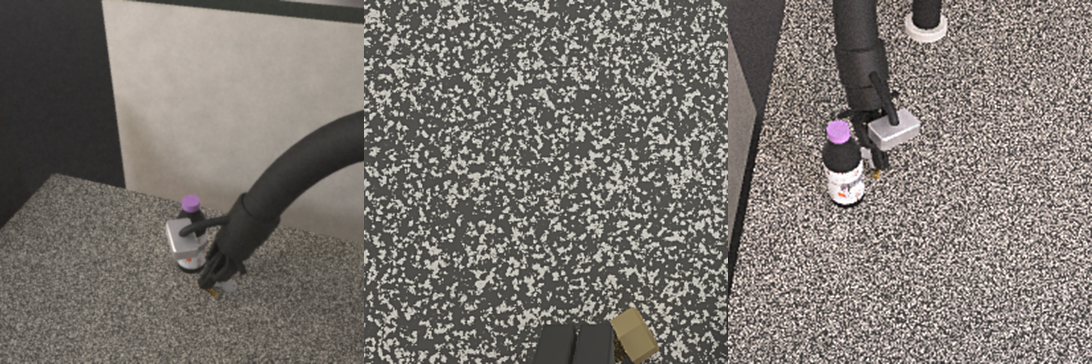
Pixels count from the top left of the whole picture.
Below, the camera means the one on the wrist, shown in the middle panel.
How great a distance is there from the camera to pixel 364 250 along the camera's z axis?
136mm

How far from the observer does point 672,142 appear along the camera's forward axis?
128mm

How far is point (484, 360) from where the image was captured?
131 millimetres

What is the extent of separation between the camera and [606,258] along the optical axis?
5.06 inches

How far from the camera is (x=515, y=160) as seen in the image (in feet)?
0.437

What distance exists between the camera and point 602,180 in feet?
0.427

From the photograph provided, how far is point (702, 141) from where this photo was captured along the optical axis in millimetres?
128

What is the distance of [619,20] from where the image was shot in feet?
0.435
